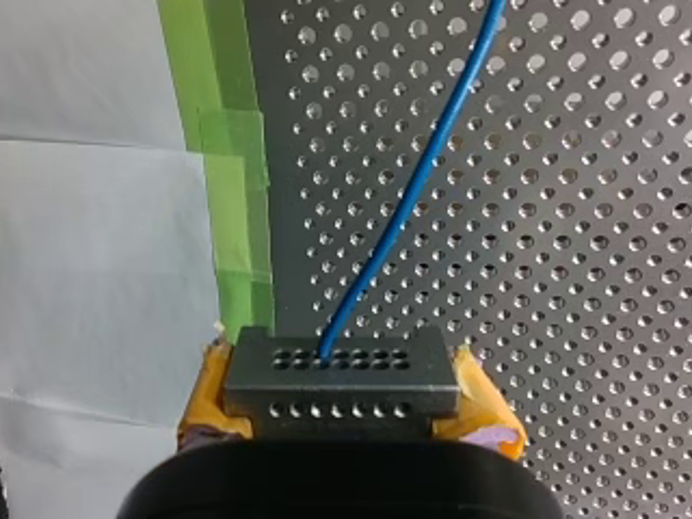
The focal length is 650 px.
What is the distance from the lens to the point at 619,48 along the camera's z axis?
33.1cm

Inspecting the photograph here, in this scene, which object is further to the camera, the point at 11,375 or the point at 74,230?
the point at 11,375

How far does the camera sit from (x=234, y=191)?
409 mm

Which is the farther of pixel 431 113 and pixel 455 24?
pixel 431 113

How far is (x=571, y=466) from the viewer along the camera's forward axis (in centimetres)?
45.3

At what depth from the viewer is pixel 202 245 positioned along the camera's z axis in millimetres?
434

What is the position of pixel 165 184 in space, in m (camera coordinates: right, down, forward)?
(-0.117, -0.048, 0.420)

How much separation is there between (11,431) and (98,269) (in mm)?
241

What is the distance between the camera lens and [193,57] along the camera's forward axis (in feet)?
1.233

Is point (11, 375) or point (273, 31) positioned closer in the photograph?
point (273, 31)

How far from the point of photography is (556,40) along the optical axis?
335mm

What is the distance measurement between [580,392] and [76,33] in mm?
382

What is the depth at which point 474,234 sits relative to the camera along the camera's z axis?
0.390 meters

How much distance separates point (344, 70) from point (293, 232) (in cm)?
10.7

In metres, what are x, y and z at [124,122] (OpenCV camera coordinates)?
(-0.138, -0.085, 0.405)

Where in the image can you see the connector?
(342, 366)

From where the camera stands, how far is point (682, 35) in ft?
1.059

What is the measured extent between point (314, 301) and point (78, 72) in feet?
0.668
